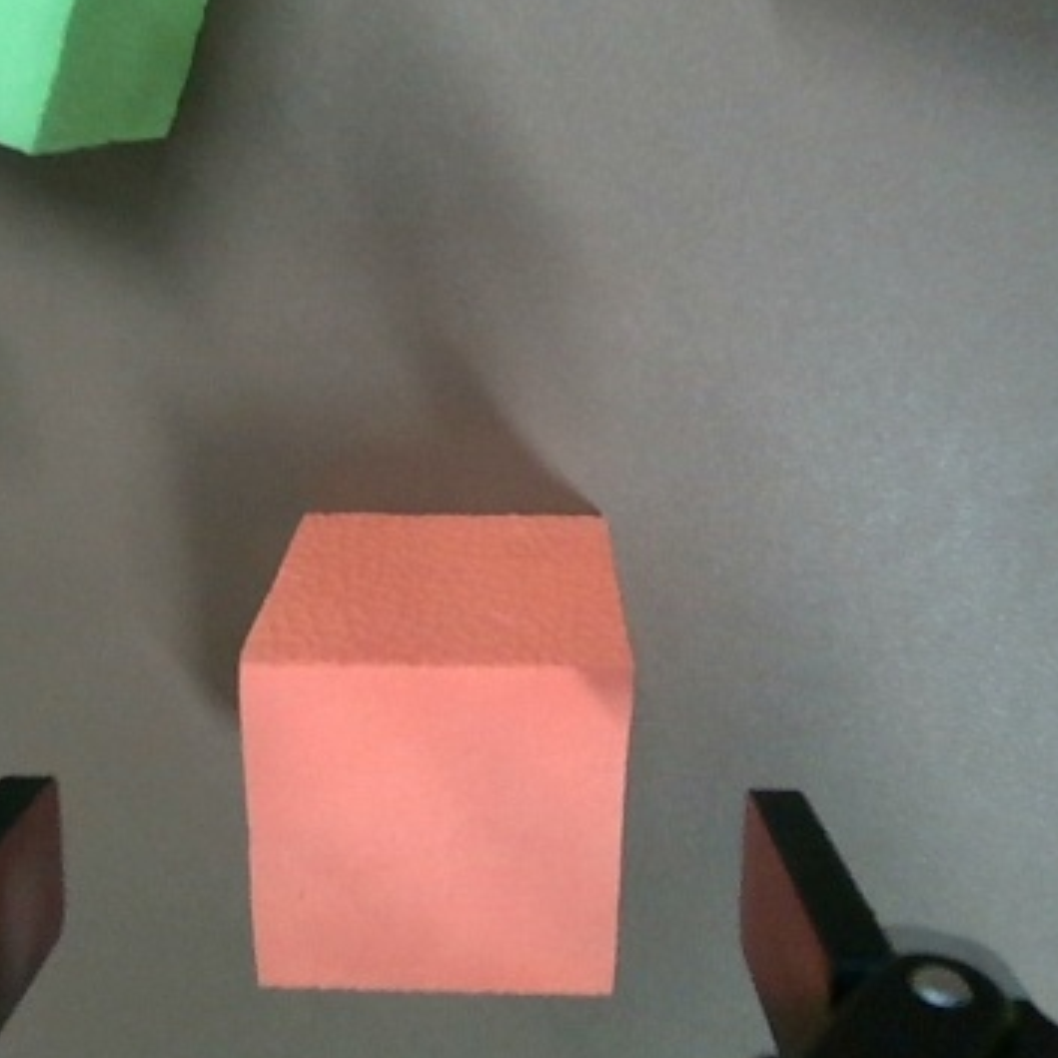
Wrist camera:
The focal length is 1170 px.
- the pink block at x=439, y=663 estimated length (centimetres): 8
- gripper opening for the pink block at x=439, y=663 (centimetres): 6
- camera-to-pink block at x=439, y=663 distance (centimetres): 17
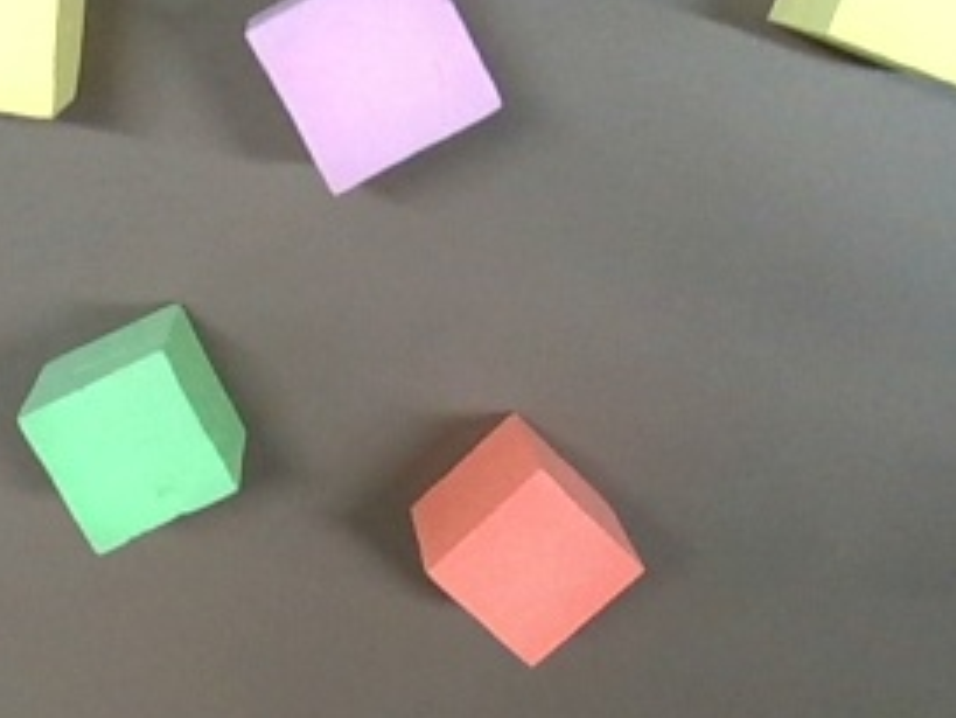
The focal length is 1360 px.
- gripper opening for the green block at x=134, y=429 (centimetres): 7
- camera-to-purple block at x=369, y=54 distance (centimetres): 44
